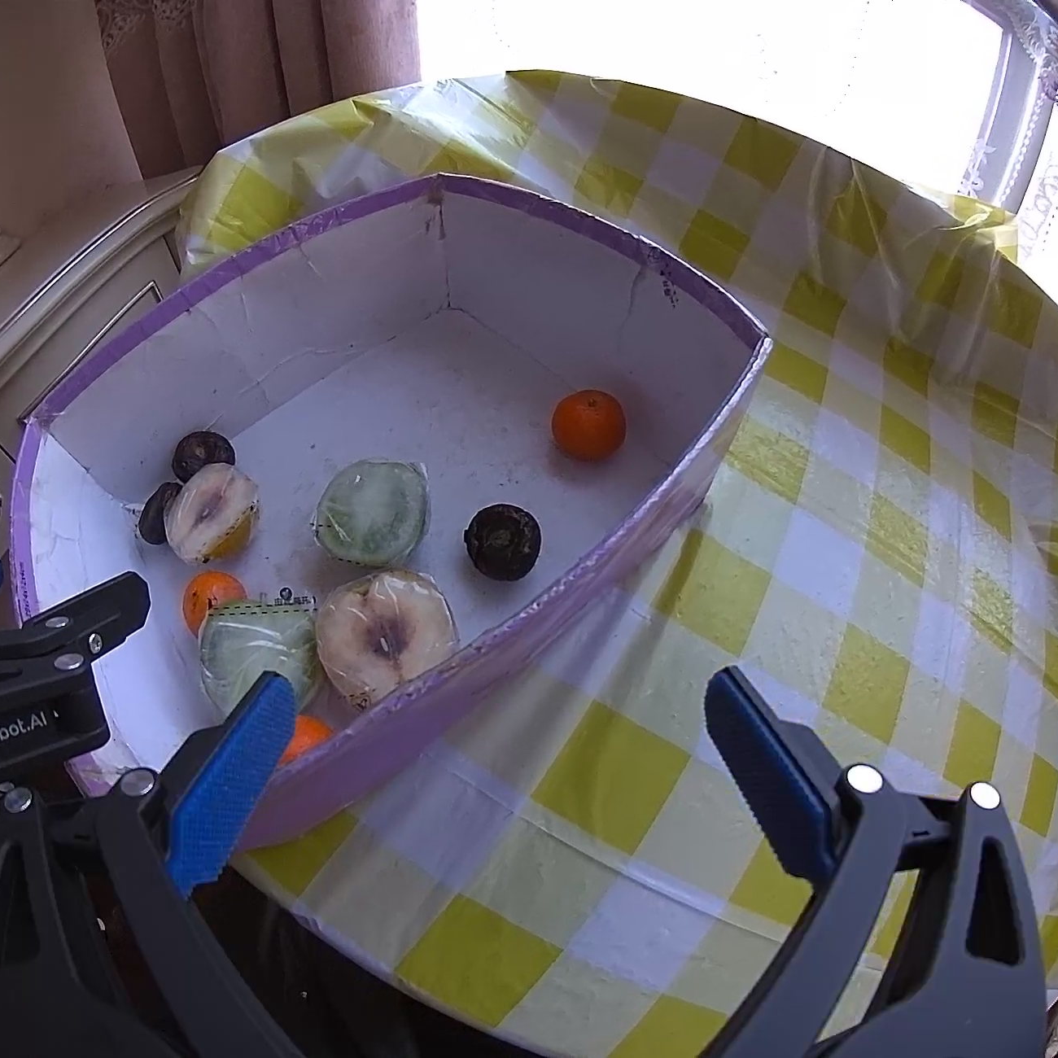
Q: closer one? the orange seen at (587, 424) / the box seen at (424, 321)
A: The orange is in front.
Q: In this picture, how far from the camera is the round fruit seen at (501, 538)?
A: Looks like 24.4 cm.
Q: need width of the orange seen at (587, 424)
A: About 4.2 cm.
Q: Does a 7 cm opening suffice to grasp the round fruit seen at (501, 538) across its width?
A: Yes.
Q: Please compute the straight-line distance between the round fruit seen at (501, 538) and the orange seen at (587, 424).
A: The distance is about 8.3 cm.
